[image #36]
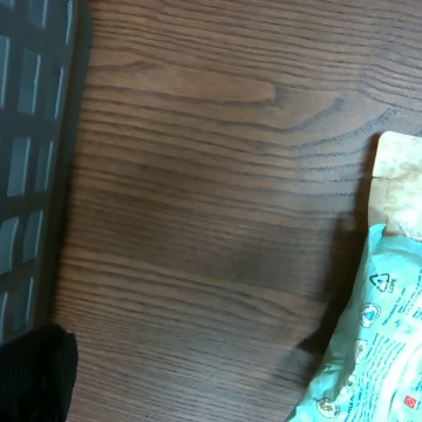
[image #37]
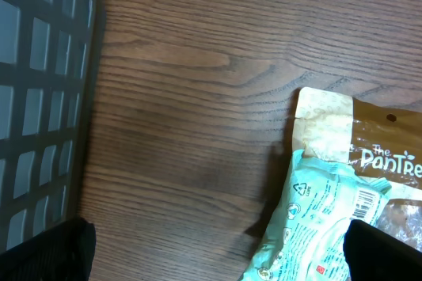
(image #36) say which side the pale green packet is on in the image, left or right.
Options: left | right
right
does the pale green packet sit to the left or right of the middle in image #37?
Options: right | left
right
